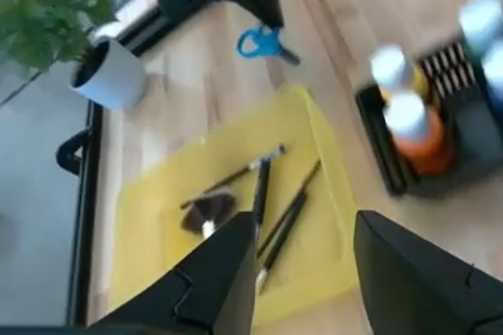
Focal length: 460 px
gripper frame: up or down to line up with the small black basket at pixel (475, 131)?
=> down
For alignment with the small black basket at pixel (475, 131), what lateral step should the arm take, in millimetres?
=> right: 160
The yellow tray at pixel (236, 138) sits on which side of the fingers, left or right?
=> left
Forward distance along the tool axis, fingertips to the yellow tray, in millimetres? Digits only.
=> 346
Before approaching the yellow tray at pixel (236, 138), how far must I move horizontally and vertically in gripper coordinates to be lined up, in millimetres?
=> left: 42, down: 94
